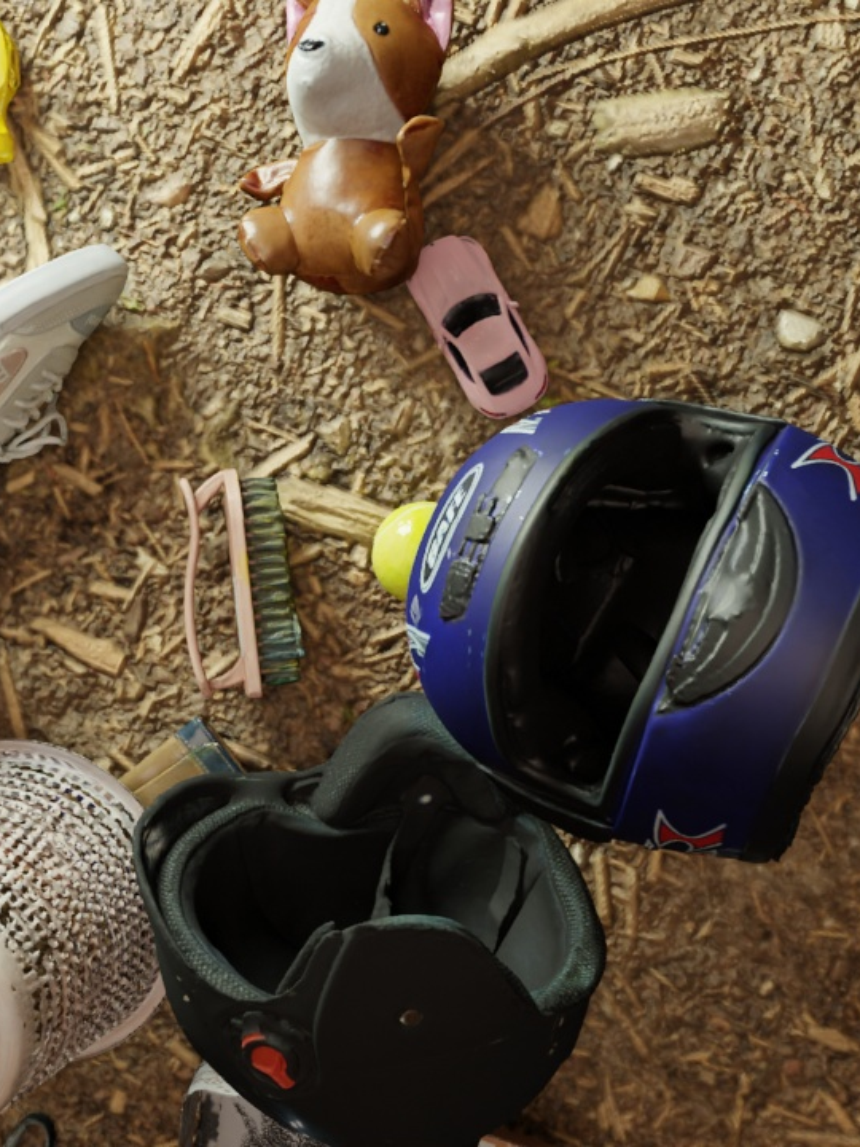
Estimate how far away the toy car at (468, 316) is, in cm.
92.0
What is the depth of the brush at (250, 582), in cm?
93.6
